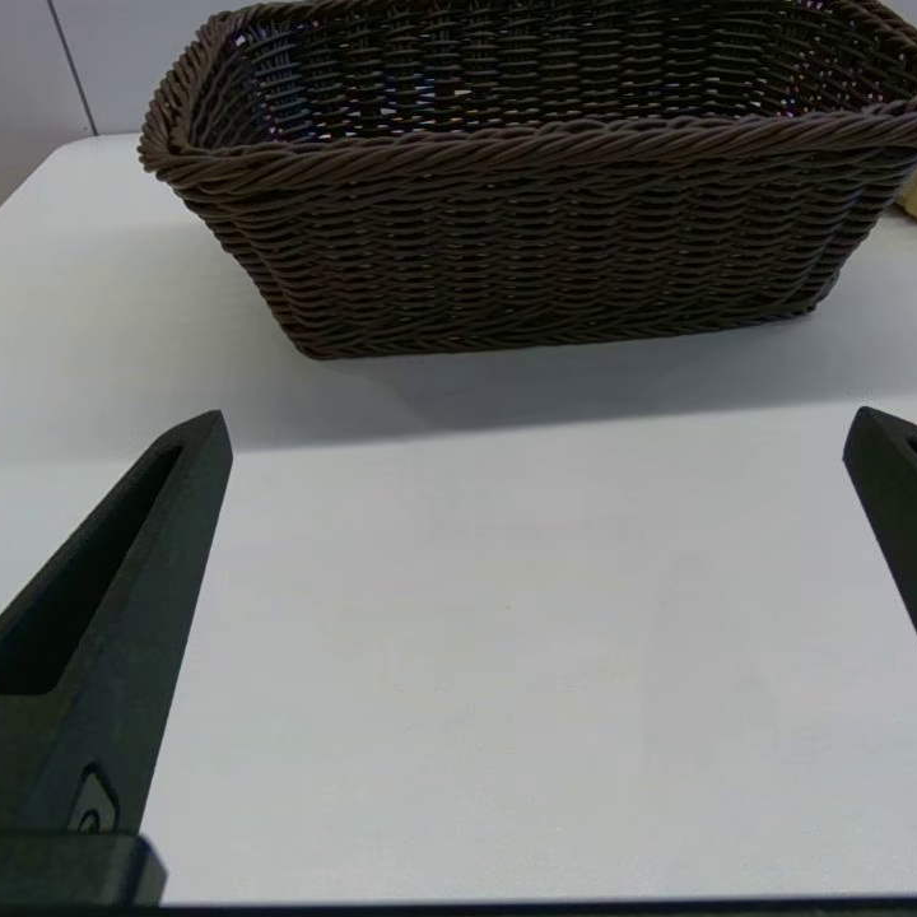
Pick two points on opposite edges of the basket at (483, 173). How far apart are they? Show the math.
True span: about 26.0 cm
Edge pixels: (159, 178), (906, 178)
Span in the image = 906 - 159 = 747 px
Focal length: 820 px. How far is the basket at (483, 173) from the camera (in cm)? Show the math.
Distance = focal length * true span / span in the image = 820 * 26.0 / 747 = 28.5 cm
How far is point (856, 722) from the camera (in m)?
0.214
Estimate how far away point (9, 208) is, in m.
0.505
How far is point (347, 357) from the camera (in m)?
0.355
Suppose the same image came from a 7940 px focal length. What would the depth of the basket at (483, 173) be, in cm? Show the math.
Distance = focal length * true span / span in the image = 7940 * 26.0 / 747 = 276.4 cm
